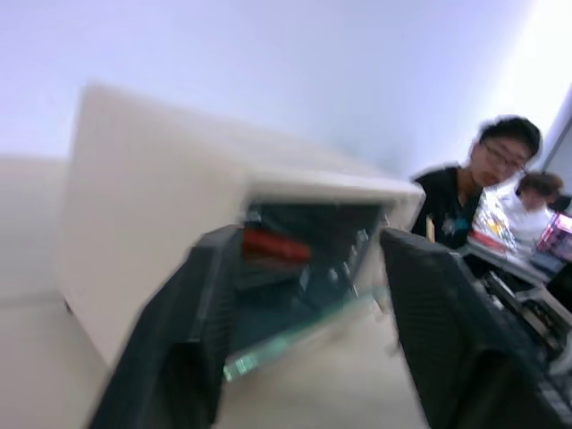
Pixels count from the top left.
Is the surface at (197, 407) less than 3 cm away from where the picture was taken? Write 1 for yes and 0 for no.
0
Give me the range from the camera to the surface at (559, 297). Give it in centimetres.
28.5
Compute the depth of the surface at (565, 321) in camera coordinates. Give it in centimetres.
27.4
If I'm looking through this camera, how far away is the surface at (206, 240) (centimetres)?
8.4
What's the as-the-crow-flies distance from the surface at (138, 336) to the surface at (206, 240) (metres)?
0.027
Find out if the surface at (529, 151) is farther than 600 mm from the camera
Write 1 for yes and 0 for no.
1
